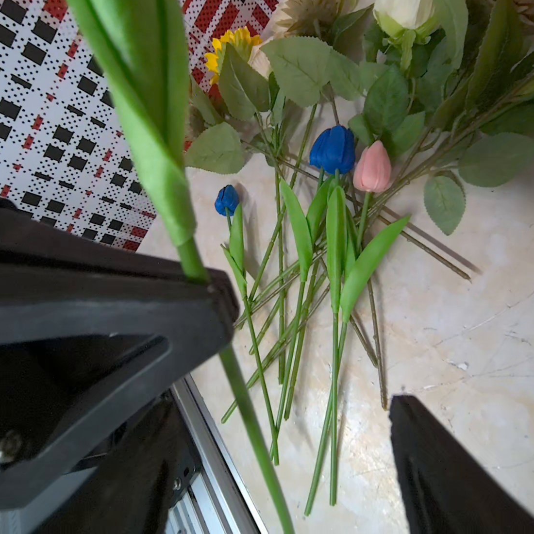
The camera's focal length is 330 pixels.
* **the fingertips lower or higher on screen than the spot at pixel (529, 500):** higher
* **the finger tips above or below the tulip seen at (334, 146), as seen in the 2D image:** below
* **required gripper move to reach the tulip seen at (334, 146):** right: 5.1 centimeters / up: 1.9 centimeters / forward: 26.7 centimeters
